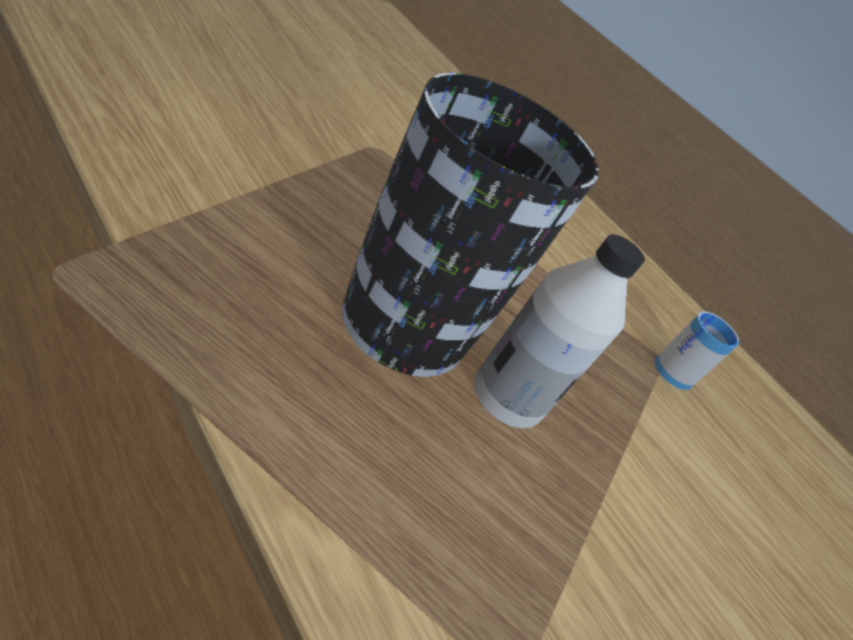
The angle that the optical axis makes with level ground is 39 degrees.
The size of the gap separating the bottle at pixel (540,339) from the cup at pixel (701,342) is 16.9 centimeters.
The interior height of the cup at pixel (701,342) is 6.6 centimeters.
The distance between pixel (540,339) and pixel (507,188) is 12.5 centimeters.
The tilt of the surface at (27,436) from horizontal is 0 degrees.
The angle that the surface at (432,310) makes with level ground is 87 degrees.
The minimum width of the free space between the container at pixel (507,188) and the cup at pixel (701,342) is 22.0 centimeters.
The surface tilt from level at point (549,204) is 90 degrees.
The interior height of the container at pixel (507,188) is 19.1 centimeters.
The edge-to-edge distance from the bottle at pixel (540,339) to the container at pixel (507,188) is 1.0 centimeters.
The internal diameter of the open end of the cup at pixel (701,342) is 4.2 centimeters.
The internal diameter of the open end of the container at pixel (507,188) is 12.4 centimeters.
